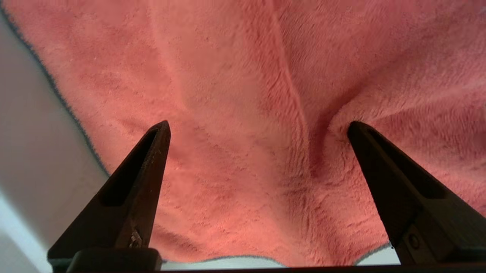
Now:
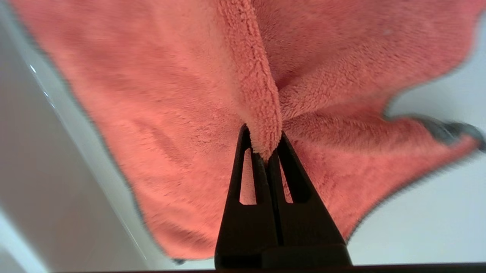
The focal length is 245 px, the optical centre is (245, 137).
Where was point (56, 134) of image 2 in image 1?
[62, 119]
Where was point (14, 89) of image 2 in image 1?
[17, 67]
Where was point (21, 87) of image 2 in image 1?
[25, 65]
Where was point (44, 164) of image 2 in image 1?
[50, 151]
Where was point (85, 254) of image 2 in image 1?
hidden
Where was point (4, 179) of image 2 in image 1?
[8, 166]
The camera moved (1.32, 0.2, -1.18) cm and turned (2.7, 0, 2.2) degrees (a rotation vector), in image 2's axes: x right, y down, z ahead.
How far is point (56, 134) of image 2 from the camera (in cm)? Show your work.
In image 1: (62, 119)
Lens distortion: small
With the camera's turn undone = (62, 119) rotated by (-2.7, 0, -2.2) degrees = (62, 138)
Shift in x = 62 - 56 = 6 px, too small to triangulate
Estimated depth ≈ 16.1 cm
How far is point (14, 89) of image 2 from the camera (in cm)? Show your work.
In image 1: (17, 67)
Lens distortion: small
With the camera's turn undone = (17, 67) rotated by (-2.7, 0, -2.2) degrees = (17, 88)
Shift in x = 17 - 14 = 3 px, too small to triangulate
Estimated depth ≈ 14.5 cm
